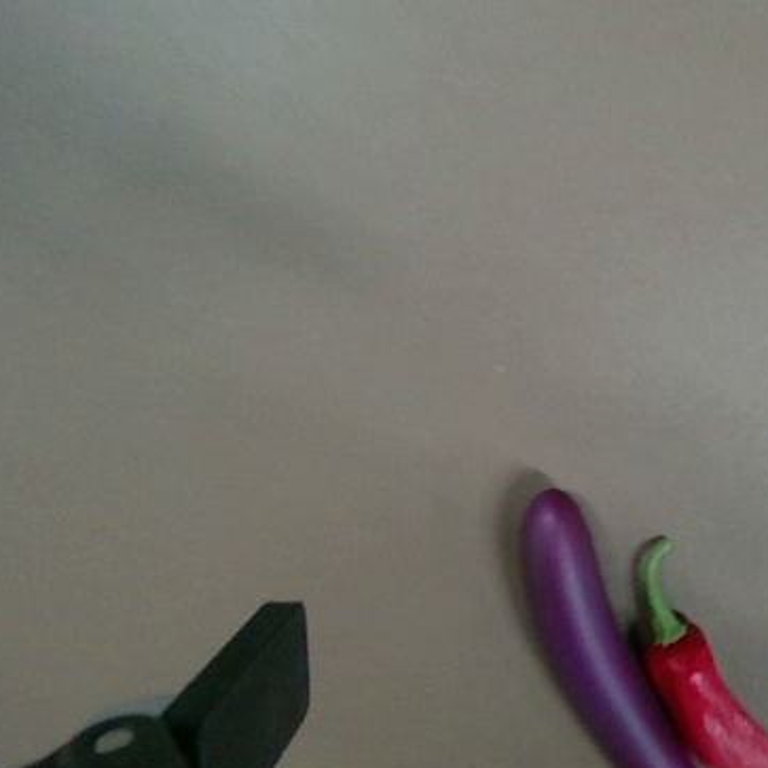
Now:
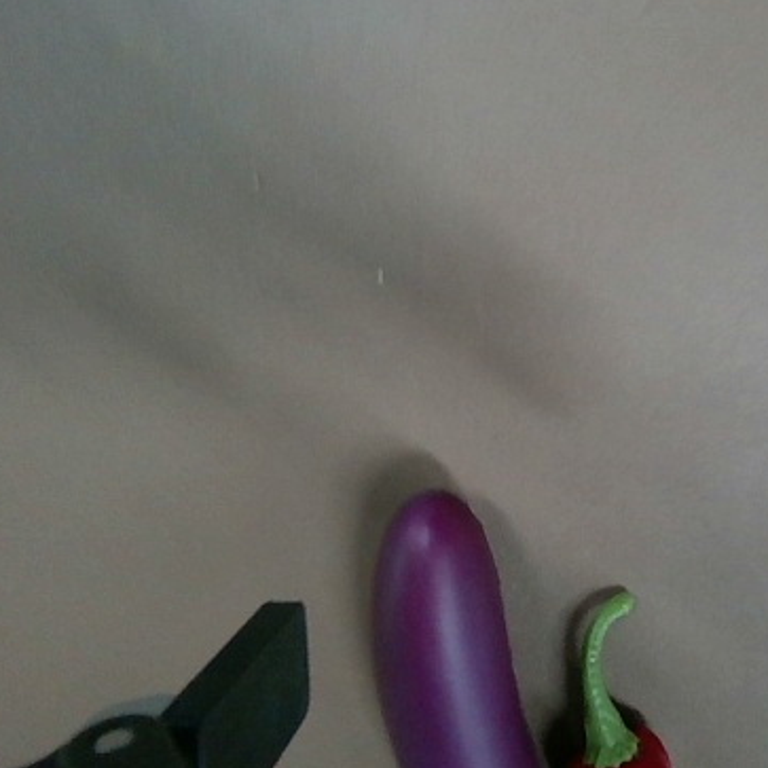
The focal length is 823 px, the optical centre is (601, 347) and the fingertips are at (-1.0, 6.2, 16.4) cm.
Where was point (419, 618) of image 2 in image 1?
[554, 565]
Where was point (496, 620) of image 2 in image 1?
[595, 571]
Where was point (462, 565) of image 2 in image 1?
[572, 535]
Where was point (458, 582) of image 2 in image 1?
[572, 546]
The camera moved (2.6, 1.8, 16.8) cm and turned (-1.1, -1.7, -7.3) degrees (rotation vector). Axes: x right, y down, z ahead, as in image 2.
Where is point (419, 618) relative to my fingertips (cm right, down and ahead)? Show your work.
Match in image 1: (554, 565)
Lens distortion: small
Without the rotation = (554, 565) rotated by (1.1, 1.7, 7.3) degrees = (552, 542)
Parallax in x = 552 - 419 = 133 px
Pixels from centre = 552 - 601 = -49 px
Depth = (focal length * move right - pixels from centre * move ahead) / parallax = (823 * 2.6 - (-49) * 16.8) / 133 = (2139.8 - (-823.2)) / 133 = 2963 / 133 = 22.3 cm
Right of the camera = (x - centre x) * depth / focal length = (419 - 601) * 22.3 / 823 = -4.9 cm
Down from the camera = (y - centre y) * depth / focal length = (618 - 347) * 22.3 / 823 = 7.3 cm
Offset = (right, down, depth) - fingertips = (-4.9, 7.3, 22.3) - (-1.0, 6.2, 16.4) = (-3.9, 1.1, 5.9) cm
Would closing now pinch that exact spot? no
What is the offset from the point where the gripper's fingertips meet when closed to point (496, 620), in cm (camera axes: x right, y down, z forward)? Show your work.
Match in image 1: (595, 571)
Lens distortion: small
Without the rotation = (595, 571) rotated by (1.1, 1.7, 7.3) degrees = (592, 553)
Parallax in x = 592 - 496 = 96 px
Pixels from centre = 592 - 601 = -9 px
Depth = (focal length * move right - pixels from centre * move ahead) / parallax = (823 * 2.6 - (-9) * 16.8) / 96 = (2139.8 - (-151.2)) / 96 = 2291 / 96 = 23.9 cm
Right of the camera = (x - centre x) * depth / focal length = (496 - 601) * 23.9 / 823 = -3.0 cm
Down from the camera = (y - centre y) * depth / focal length = (620 - 347) * 23.9 / 823 = 7.9 cm
Offset = (right, down, depth) - fingertips = (-3.0, 7.9, 23.9) - (-1.0, 6.2, 16.4) = (-2.0, 1.7, 7.5) cm
Would closing now pinch that exact spot? no
